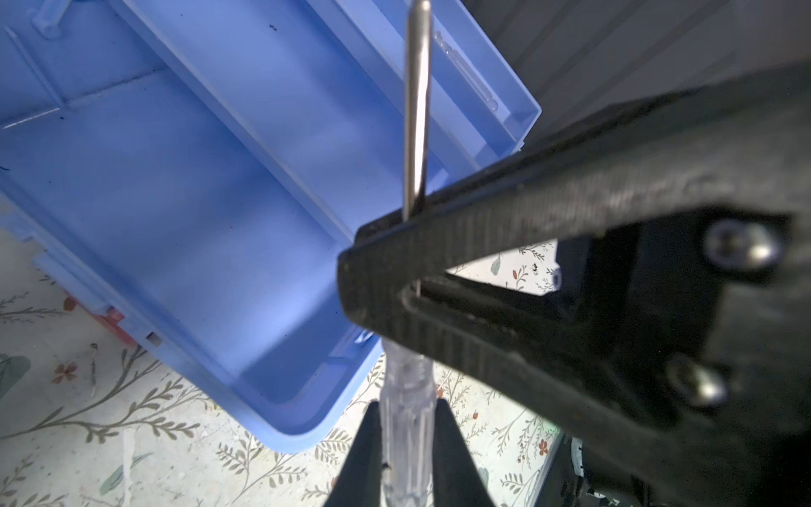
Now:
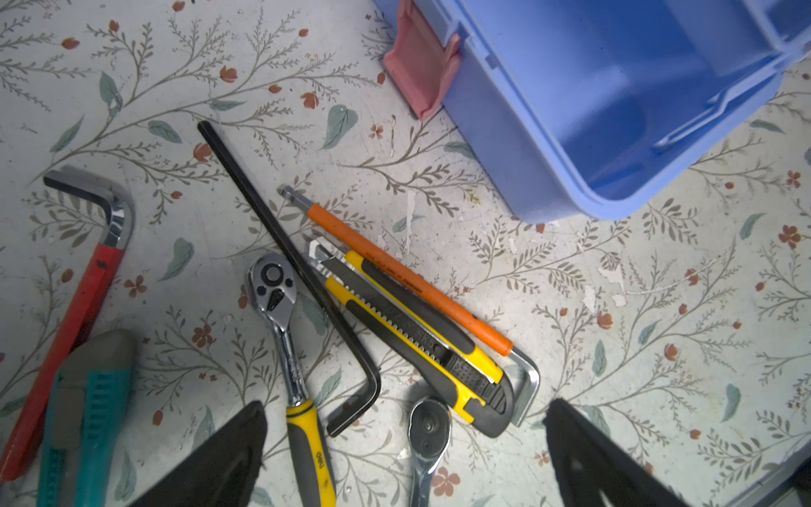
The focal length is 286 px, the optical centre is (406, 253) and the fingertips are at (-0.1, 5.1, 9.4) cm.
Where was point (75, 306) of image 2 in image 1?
out of view
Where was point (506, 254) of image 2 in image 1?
[265, 451]
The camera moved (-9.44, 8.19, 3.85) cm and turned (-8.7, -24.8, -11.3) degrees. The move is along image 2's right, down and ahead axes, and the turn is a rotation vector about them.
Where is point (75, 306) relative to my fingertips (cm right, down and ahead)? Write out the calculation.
In image 1: out of view, so can't triangulate
Depth by eye ≈ 16.4 cm
Right of the camera ≈ -19.1 cm
Down from the camera ≈ 2.9 cm
From the fingertips = (right, down, depth) - fingertips = (-19.1, 2.9, 16.4) - (-0.1, 5.1, 9.4) = (-19.0, -2.2, 7.0) cm
Is that point where the fingertips would close? no
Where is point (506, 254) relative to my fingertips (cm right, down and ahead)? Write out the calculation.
In image 1: (265, 451)
Lens distortion: small
With the camera's turn undone = (265, 451) rotated by (8.7, 24.8, 11.3) degrees = (379, 360)
Shift in x = 379 - 506 = -127 px
Pixels from centre = 379 - 406 = -27 px
Depth = (focal length · move right - pixels from centre · move ahead) / shift = (286 · (-9.44) - (-27) · 3.85) / (-127) = (-2699.84 - (-103.95)) / (-127) = -2595.89 / (-127) = 20.4 cm
Right of the camera = (x - centre x) · depth / focal length = (506 - 406) · 20.4 / 286 = 7.1 cm
Down from the camera = (y - centre y) · depth / focal length = (254 - 253) · 20.4 / 286 = 0.1 cm
From the fingertips = (right, down, depth) - fingertips = (7.1, 0.1, 20.4) - (-0.1, 5.1, 9.4) = (7.2, -5.0, 11.0) cm
Is that point where the fingertips would close? no
